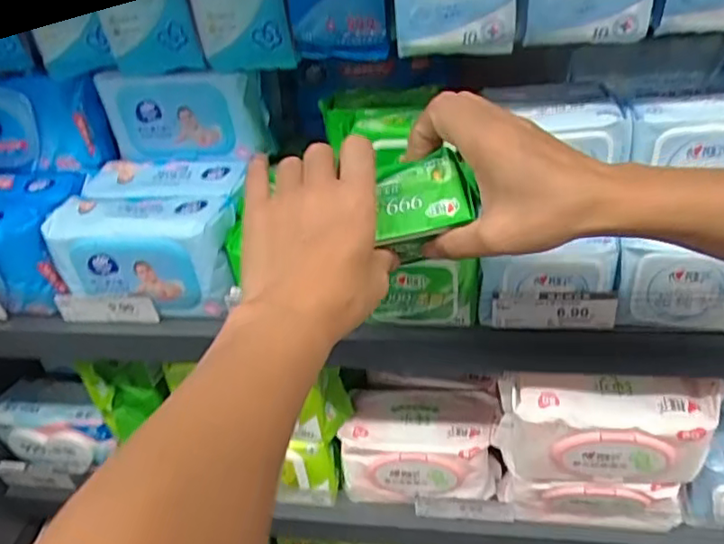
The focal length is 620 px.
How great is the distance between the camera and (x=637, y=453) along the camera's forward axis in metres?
0.554

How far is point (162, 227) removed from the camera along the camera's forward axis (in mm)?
538

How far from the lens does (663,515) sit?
25.33 inches

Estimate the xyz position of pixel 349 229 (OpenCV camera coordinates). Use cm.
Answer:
(-0.7, -2.4, 34.3)

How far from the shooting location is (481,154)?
364 millimetres

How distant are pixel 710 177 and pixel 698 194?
0.054ft

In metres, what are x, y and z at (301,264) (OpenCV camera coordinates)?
(-0.033, -0.004, 0.334)

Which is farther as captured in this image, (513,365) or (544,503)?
(544,503)

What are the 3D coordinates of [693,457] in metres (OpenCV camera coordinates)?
(0.304, 0.169, 0.563)

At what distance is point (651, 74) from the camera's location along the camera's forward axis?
60.9 centimetres

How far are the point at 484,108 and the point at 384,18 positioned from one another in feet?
0.495

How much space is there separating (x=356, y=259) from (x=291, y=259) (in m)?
0.037

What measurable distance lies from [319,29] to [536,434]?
40.9 cm

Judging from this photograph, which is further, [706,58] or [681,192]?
[706,58]

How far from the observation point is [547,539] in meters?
0.667

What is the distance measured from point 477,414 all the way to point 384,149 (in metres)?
0.326

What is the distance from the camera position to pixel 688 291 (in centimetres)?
49.0

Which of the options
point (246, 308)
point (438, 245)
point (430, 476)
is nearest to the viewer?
point (246, 308)

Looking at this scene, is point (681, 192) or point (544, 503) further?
point (544, 503)

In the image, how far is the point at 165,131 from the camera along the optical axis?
2.089ft

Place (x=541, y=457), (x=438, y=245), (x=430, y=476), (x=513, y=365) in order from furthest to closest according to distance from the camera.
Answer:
(x=430, y=476) → (x=541, y=457) → (x=513, y=365) → (x=438, y=245)

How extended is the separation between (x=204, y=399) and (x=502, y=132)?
0.228 meters

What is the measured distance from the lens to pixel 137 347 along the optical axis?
59.8cm
